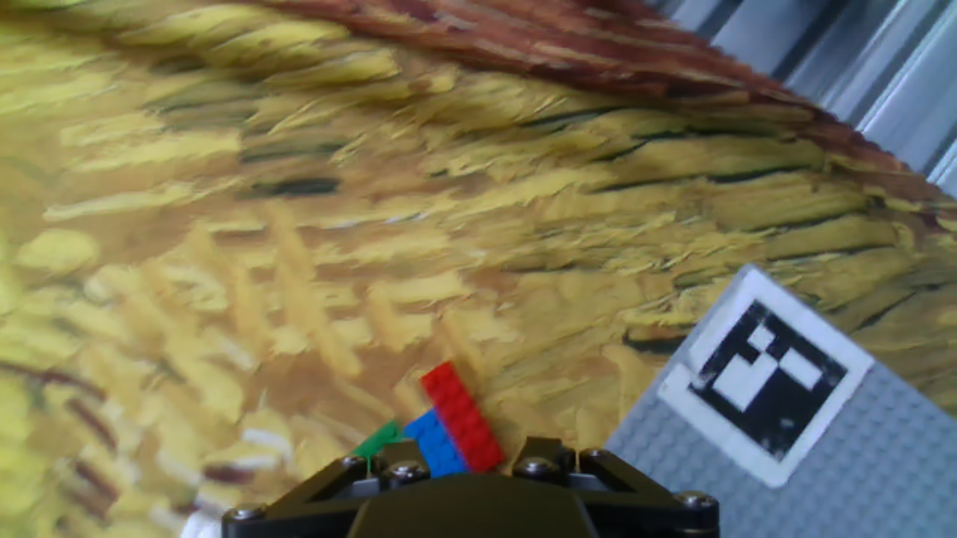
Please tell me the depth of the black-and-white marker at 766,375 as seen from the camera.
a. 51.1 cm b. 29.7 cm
b
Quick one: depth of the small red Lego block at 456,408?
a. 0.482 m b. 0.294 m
b
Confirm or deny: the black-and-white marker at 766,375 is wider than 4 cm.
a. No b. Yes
b
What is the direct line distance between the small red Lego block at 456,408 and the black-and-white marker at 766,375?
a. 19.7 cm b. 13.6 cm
b
